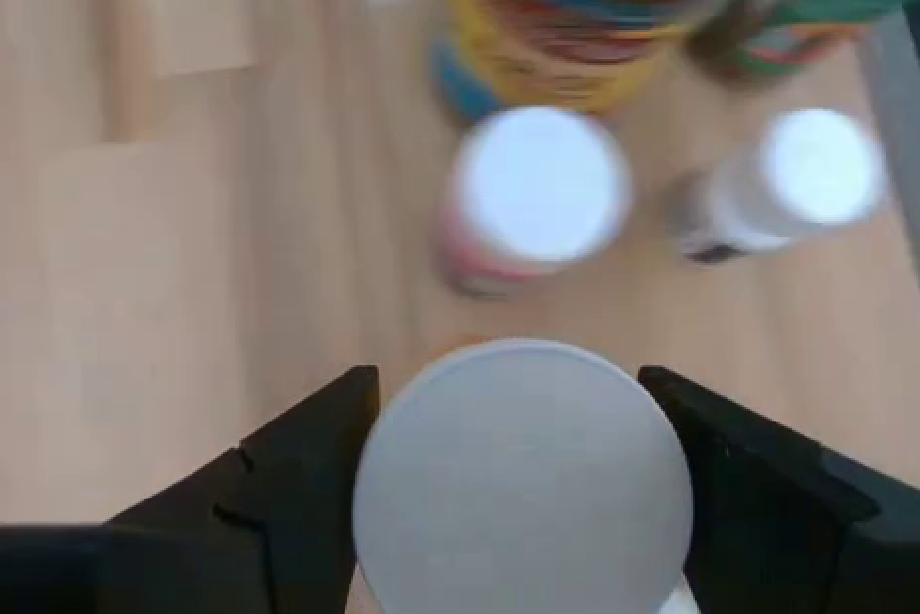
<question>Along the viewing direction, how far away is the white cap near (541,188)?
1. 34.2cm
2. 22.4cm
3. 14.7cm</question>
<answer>3</answer>
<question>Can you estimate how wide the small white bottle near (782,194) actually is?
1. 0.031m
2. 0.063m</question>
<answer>1</answer>
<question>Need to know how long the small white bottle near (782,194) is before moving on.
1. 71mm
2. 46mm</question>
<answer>1</answer>
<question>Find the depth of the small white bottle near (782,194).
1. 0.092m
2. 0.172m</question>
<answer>2</answer>
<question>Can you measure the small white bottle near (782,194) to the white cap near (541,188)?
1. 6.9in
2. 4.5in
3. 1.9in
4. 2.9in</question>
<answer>4</answer>
